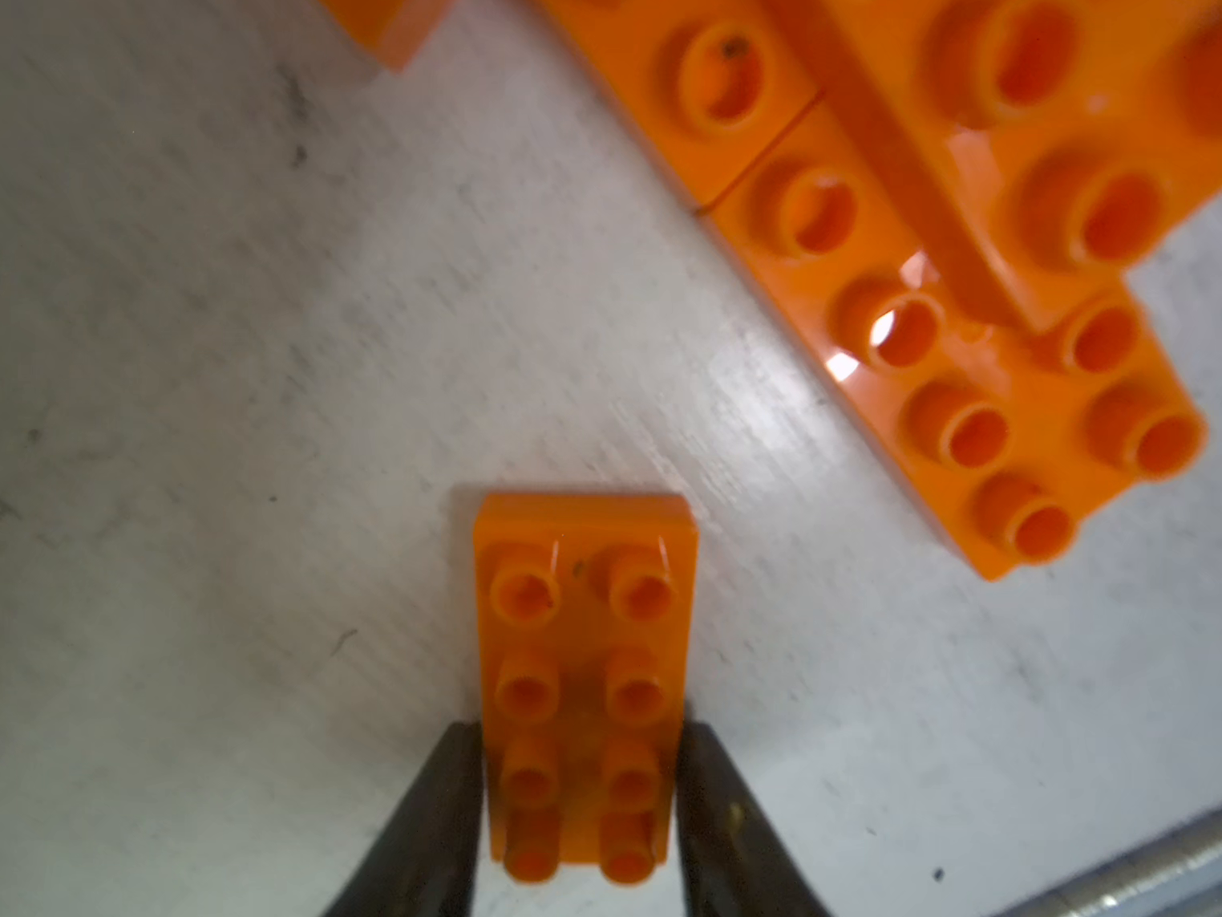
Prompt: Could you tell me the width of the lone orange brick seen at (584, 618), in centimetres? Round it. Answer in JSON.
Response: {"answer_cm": 3}

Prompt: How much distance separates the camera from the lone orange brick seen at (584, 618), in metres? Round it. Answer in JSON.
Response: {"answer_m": 0.08}

